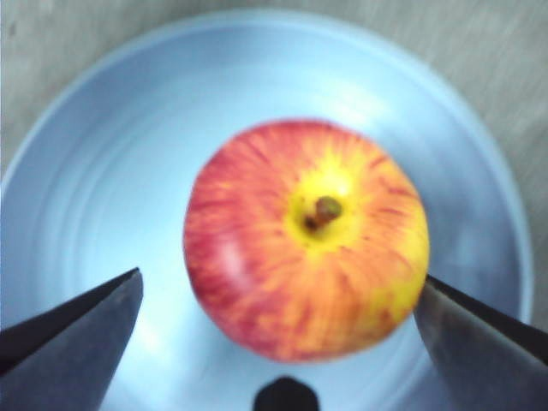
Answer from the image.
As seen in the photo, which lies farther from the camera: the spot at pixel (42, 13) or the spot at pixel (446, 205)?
Looks like the spot at pixel (42, 13).
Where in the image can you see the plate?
(128, 128)
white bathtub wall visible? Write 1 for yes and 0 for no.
0
